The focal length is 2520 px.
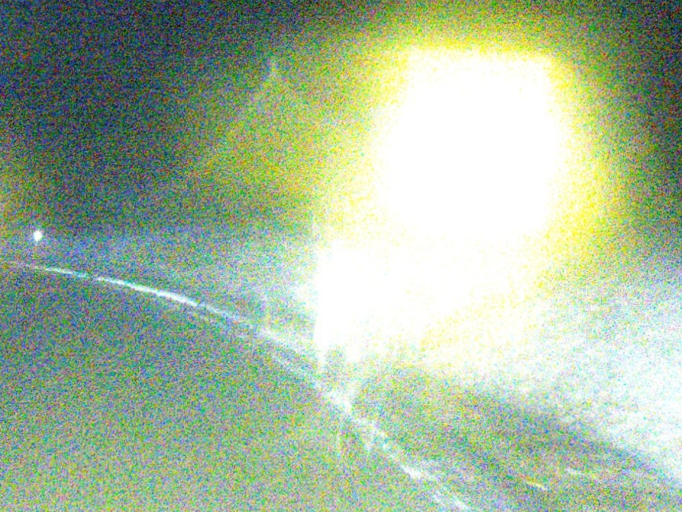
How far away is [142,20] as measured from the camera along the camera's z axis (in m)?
27.0

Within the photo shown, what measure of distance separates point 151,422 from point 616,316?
22.0 feet

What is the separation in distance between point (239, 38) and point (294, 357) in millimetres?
3454

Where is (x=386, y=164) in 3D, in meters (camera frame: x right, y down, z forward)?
(0.49, -0.98, 27.20)

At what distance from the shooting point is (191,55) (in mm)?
27096

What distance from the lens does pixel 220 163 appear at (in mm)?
27127

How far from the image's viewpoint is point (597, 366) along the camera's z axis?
21.7 metres

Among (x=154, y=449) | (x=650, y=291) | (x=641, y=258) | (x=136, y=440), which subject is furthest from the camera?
(x=641, y=258)

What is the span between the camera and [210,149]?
1065 inches

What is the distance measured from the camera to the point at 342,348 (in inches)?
1067

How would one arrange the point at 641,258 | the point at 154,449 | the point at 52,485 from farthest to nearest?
the point at 641,258, the point at 154,449, the point at 52,485

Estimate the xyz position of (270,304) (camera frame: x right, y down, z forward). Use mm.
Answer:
(-761, 519, 27220)

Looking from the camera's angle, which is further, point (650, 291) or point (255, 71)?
point (255, 71)

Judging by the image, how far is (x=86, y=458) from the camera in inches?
626

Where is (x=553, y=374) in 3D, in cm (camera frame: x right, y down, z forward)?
(188, 105, 2244)

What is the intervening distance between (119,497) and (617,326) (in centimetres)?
1053

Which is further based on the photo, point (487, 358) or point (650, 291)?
point (487, 358)

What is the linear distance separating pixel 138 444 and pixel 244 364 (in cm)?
1030

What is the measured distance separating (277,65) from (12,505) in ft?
45.7

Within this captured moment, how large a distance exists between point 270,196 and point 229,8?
206 centimetres

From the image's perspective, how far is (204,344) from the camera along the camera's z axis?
89.2 ft

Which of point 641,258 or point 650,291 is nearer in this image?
point 650,291

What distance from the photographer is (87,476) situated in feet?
49.3
